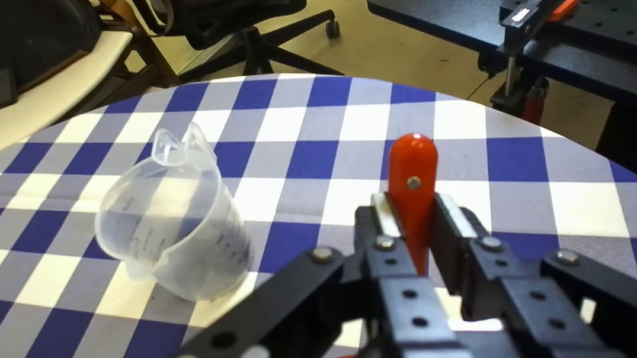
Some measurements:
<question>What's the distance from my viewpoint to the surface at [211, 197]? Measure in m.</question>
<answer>0.33</answer>
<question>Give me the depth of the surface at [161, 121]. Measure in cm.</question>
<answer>47</answer>
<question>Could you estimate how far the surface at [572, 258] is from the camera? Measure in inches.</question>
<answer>5</answer>
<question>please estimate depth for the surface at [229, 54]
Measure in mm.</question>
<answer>1606</answer>
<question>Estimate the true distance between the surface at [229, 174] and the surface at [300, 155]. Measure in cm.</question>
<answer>7</answer>
